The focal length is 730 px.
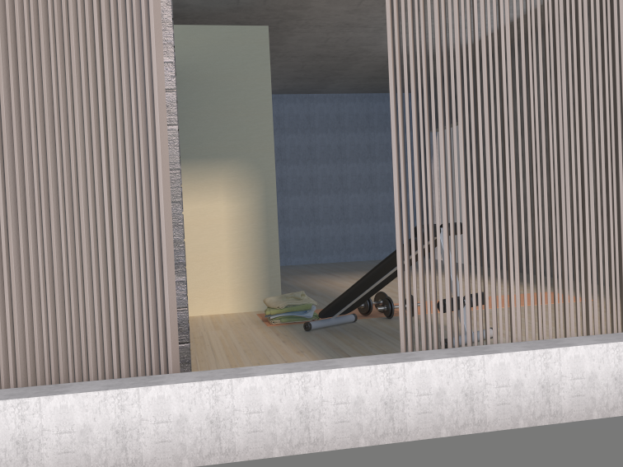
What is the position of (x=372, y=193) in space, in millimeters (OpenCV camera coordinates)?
(1007, -657, 12112)

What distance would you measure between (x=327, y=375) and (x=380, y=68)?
7772 millimetres

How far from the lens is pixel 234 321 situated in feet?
19.5

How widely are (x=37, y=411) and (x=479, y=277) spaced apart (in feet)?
5.92

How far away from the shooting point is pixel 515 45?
10.2 ft

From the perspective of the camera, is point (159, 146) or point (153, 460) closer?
point (153, 460)

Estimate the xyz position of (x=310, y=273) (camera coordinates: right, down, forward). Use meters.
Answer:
(-0.02, 0.55, 10.22)

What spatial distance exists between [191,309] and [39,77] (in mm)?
3821

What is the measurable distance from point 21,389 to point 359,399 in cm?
125

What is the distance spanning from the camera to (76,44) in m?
2.78

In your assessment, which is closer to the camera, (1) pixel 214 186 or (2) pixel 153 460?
(2) pixel 153 460

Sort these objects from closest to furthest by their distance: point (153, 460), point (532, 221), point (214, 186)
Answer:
point (153, 460)
point (214, 186)
point (532, 221)

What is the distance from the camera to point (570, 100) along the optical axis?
10.4ft

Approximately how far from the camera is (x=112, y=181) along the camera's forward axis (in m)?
2.81

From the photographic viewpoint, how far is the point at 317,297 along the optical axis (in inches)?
286

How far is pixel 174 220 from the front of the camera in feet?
11.0

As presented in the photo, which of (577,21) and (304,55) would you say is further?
(304,55)

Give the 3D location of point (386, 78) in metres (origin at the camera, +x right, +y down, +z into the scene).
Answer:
(1.11, -2.29, 10.76)

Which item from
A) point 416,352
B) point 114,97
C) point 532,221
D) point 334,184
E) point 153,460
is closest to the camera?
point 153,460

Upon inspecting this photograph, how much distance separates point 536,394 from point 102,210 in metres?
1.87

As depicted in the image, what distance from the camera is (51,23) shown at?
2754mm

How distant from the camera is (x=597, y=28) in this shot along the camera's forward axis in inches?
126

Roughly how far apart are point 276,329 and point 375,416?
268 cm
